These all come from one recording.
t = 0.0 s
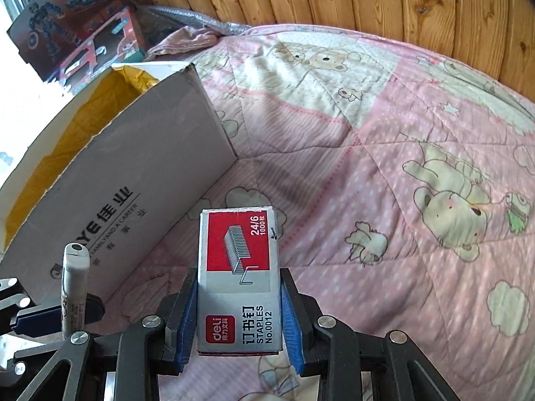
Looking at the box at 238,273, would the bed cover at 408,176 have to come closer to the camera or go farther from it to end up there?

closer

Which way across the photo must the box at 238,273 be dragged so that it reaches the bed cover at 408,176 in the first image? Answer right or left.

right

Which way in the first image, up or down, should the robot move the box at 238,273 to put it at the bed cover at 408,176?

up

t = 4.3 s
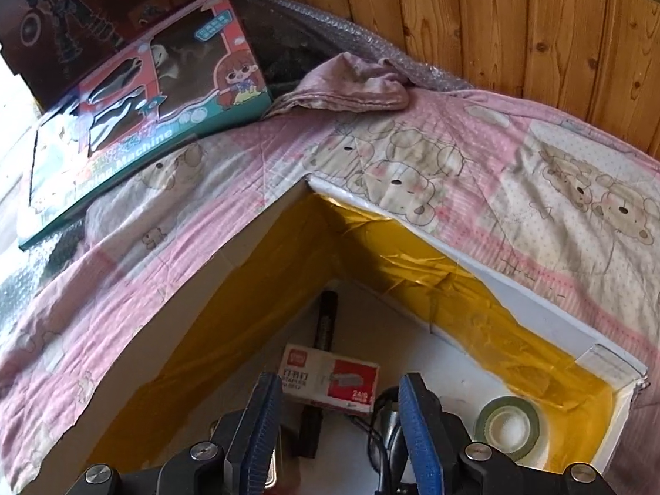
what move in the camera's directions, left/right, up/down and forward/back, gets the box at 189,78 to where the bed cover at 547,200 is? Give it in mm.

right by 427 mm, down by 213 mm, back by 111 mm

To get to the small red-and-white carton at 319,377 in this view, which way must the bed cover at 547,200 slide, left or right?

left

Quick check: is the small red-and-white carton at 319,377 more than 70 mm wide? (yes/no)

no

